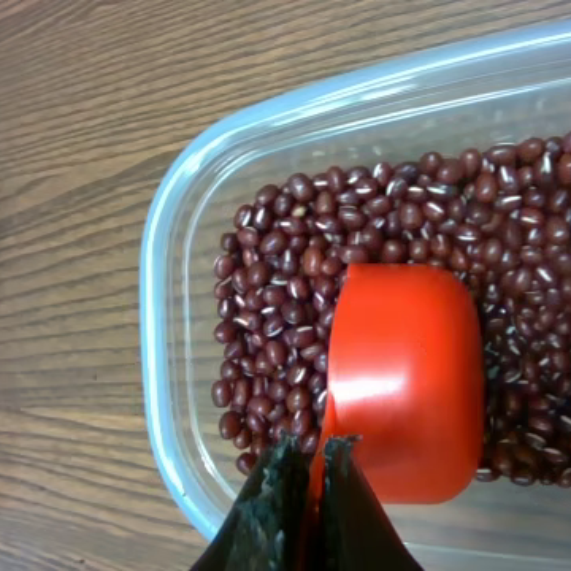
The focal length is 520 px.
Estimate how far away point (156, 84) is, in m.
0.237
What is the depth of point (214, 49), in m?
0.224
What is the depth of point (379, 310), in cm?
12.4
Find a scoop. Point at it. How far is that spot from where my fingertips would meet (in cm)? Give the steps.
Where the fingertips would meet: at (320, 472), depth ~ 9.5 cm
Scoop: at (405, 346), depth ~ 11.8 cm
Ahead = object depth - fingertip depth = 11.8 - 9.5 = 2.3 cm
Right of the fingertips ~ 1.9 cm
Down from the fingertips ~ -2.0 cm
Total distance = sqrt(ahead**2 + right**2 + down**2) = sqrt(2.3**2 + 1.9**2 + (-2.0)**2) = 3.6 cm
